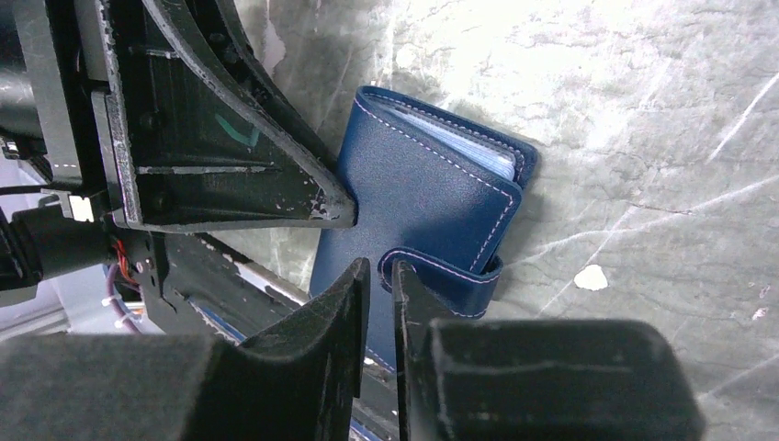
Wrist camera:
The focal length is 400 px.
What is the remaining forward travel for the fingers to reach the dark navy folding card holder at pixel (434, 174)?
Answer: Approx. 0.9 inches
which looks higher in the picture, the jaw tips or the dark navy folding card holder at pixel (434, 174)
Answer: The dark navy folding card holder at pixel (434, 174)
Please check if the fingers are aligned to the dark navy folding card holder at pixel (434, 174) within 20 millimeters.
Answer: No
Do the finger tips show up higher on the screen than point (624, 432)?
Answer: Yes
